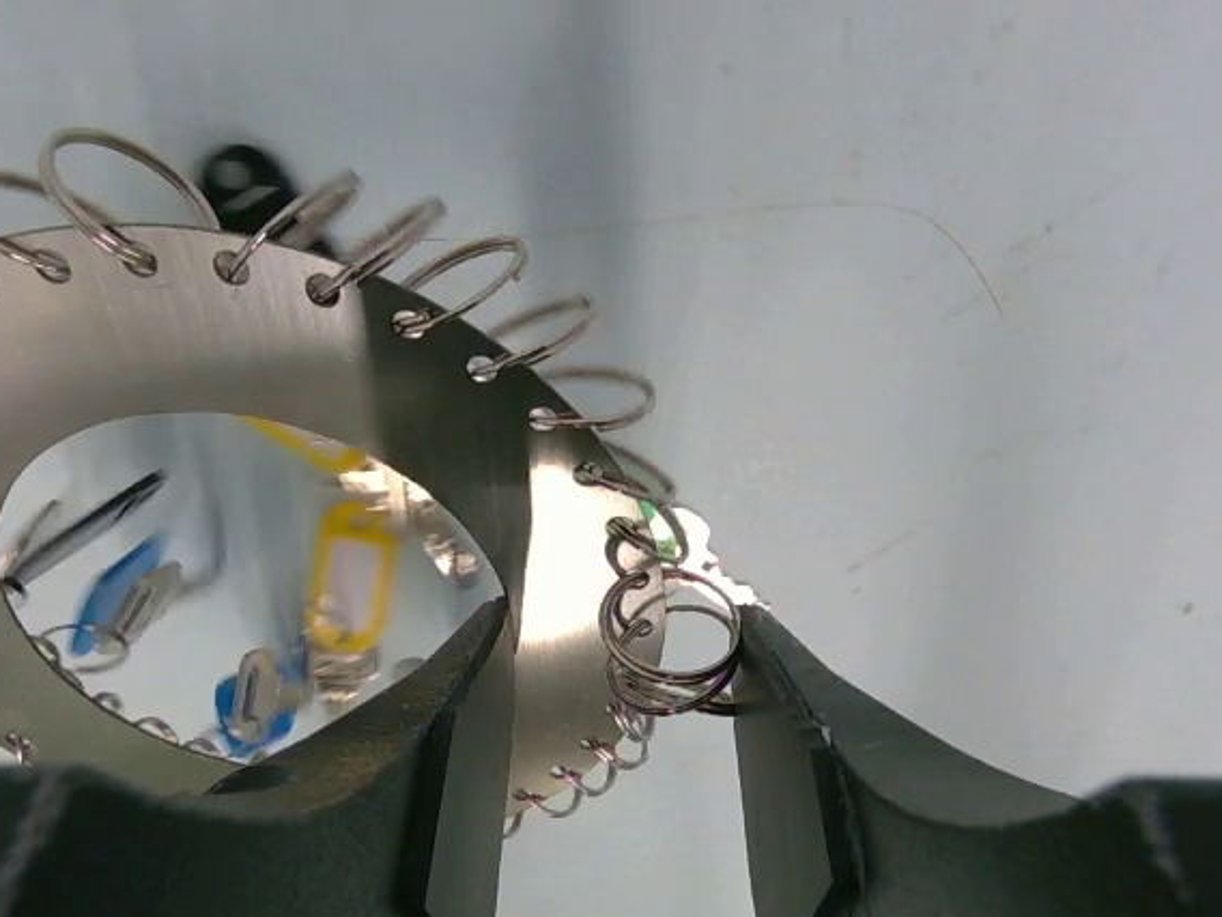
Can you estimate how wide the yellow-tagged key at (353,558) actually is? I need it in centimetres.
2.2 cm.
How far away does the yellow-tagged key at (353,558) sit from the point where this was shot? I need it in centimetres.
23.9 cm.
